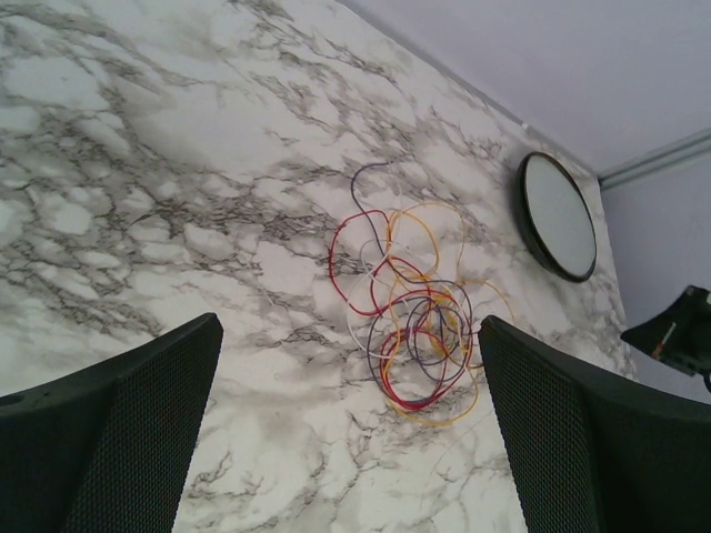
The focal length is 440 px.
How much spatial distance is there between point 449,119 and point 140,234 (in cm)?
42.5

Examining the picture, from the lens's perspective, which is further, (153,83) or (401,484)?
(401,484)

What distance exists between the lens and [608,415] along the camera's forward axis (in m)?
0.074

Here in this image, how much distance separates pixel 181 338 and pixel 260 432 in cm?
22.1

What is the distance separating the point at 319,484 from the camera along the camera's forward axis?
0.330m

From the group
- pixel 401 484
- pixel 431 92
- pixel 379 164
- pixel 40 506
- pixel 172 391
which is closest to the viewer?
pixel 40 506

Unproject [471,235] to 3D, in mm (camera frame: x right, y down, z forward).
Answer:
(143, -39, 535)

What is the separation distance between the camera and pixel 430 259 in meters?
0.477

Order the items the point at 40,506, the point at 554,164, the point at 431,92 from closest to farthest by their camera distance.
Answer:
the point at 40,506, the point at 431,92, the point at 554,164

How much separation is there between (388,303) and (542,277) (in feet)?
0.988

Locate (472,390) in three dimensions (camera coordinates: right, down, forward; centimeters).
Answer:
(12.5, 13.0, 46.2)

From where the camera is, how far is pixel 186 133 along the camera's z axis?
34.1 centimetres

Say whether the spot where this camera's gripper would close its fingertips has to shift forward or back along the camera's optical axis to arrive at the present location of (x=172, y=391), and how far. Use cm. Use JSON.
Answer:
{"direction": "back", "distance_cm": 3.9}

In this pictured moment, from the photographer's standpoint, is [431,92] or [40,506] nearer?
[40,506]

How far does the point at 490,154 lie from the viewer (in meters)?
0.615

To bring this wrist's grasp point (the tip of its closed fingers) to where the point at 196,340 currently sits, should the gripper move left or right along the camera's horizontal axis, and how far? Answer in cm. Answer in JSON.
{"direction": "left", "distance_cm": 4.0}

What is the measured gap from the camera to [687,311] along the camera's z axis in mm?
506

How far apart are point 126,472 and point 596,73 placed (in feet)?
2.529

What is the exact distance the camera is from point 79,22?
313 millimetres

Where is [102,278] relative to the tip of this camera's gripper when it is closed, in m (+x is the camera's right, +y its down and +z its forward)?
(-0.157, -0.011, 0.129)

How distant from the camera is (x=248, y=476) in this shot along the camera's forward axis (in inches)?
11.84

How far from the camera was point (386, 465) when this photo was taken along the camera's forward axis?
1.220 ft

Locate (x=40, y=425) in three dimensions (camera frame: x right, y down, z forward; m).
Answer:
(-0.047, 0.024, 0.065)

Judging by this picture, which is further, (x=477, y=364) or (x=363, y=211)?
(x=477, y=364)

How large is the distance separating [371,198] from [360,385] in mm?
188

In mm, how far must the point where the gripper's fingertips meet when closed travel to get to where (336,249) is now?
255

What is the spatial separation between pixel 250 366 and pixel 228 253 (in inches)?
3.47
